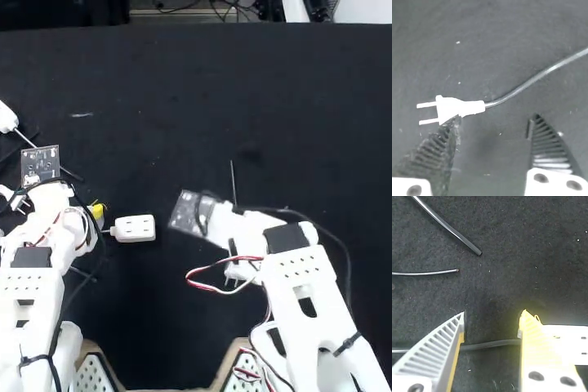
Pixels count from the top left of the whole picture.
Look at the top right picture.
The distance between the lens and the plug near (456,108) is 0.15 meters.
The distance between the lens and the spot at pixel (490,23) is 0.13 meters.
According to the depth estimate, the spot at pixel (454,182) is 0.17 meters from the camera.
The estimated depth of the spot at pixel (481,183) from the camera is 0.18 meters.
